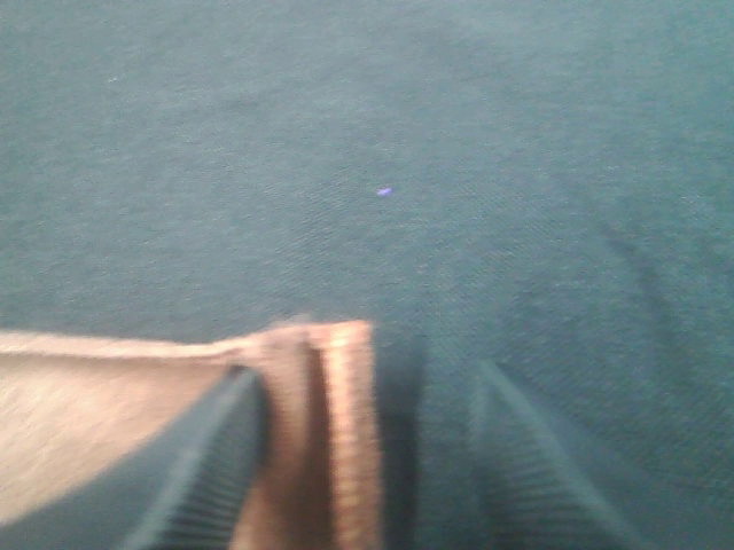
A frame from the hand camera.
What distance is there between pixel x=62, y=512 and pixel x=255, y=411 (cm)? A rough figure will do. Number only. 4
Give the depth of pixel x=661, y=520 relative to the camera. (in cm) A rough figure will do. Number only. 7
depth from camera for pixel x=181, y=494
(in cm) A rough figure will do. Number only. 7
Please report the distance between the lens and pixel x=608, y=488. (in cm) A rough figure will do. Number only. 7
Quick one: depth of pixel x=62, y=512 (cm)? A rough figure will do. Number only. 7
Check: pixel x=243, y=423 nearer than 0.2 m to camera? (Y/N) Y.
